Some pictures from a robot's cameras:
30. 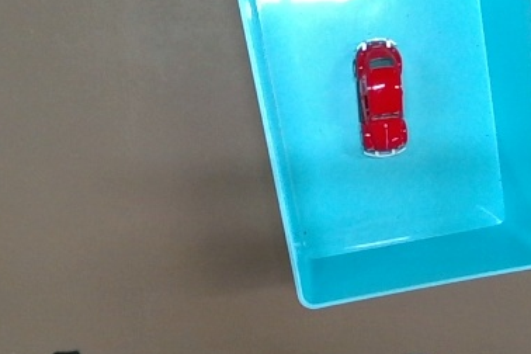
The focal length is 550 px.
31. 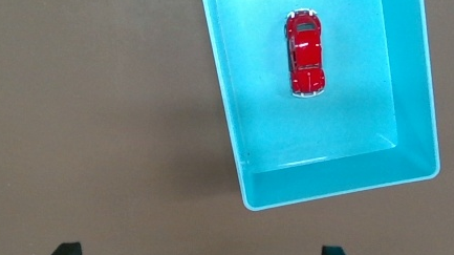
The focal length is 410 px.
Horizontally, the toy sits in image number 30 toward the right.
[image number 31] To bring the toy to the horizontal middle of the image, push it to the left.
